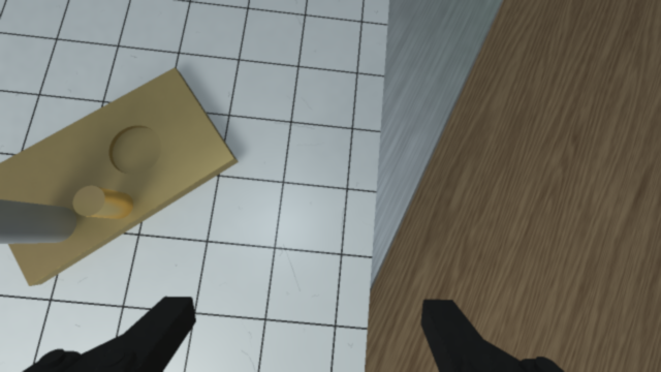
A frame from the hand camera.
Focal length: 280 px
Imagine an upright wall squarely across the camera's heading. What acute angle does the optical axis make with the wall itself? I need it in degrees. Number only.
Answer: 11
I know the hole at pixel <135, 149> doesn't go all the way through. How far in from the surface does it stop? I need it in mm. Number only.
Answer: 3
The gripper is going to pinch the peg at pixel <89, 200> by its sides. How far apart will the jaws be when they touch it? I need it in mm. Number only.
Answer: 17
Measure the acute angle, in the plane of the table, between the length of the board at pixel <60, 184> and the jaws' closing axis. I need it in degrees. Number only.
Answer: 35
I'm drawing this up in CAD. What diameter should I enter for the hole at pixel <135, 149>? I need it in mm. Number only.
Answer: 33
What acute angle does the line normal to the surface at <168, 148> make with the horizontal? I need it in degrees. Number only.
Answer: 90
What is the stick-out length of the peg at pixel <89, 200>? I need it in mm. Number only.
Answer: 24
